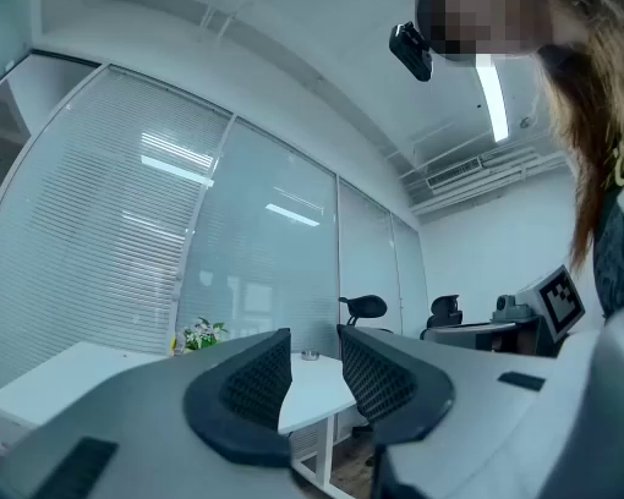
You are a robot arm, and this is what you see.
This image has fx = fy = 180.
Comparing pixel column 458, row 110 with pixel column 293, row 307, the object at greater depth is pixel column 458, row 110.
The camera depth at pixel column 257, row 327 is 980 mm.
Of the pair pixel column 236, row 162 and pixel column 361, row 96, the one farther out is pixel column 361, row 96.
By my estimate, pixel column 224, row 105 is 1040 mm from the camera.
The 3D distance between pixel column 293, row 307 and pixel column 299, row 245 comes to 422 mm.
